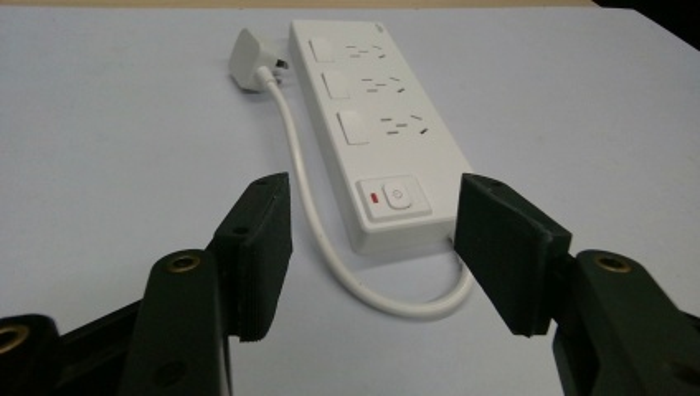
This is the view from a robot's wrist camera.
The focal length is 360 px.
Find how much deeper the white plug at pixel 248,58 is than the switch at pixel 397,197 in this image. Report lengths in centimeters. -> 5.5 cm, approximately.
Is point 222,23 out past 18 cm from the camera? -> Yes.
How far is the white plug at pixel 248,58 to the switch at pixel 397,197? Report lengths in centimeters. -> The distance is about 15.1 cm.
In terms of distance to the camera, which is greater: point 335,28 or point 575,273? -> I think point 335,28.
